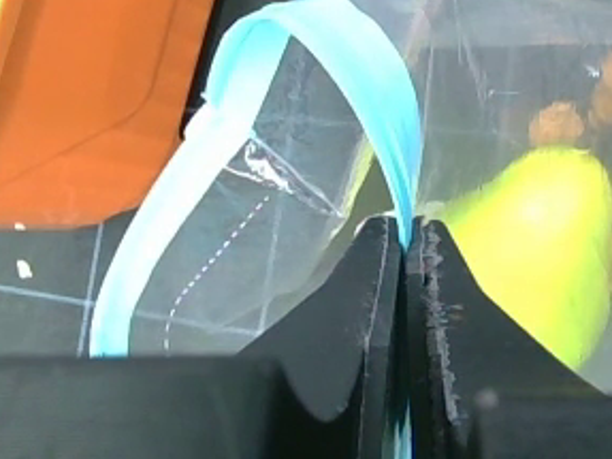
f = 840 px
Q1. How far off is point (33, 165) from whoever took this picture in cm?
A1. 35.2 cm.

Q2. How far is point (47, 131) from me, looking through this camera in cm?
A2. 34.9 cm.

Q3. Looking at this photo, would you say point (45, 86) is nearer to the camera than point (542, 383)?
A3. Nope.

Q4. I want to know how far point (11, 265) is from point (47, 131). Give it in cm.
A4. 16.2 cm.

